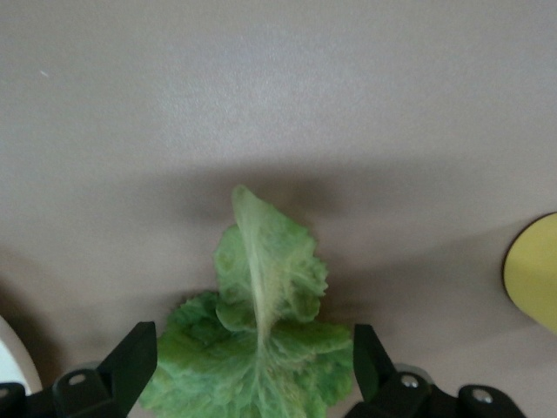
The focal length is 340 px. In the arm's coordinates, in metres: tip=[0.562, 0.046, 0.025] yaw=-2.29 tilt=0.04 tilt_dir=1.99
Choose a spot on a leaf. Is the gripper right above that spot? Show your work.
Leaf: pixel (261, 340)
Spot straight below the gripper: (259, 322)
Gap right in the image ~ 0.001 m
Gap up in the image ~ -0.010 m
Image right, in the arm's axes = (cos(yaw), sin(yaw)) = (cos(-2.29), sin(-2.29)) = (-0.659, -0.752)
Image up, in the arm's axes = (-sin(yaw), cos(yaw)) = (0.752, -0.659)
Move = gap right * image right + gap up * image up = 0.001 * (-0.659, -0.752) + (-0.010) * (0.752, -0.659) = (-0.008, 0.006) m
New position = tip + move = (0.562, 0.046) + (-0.008, 0.006) = (0.554, 0.052) m
Distance to move = sqrt((-0.008)**2 + 0.006**2) = 0.010 m
Lined up (within 0.02 m)? 0.010 < 0.02, so yes
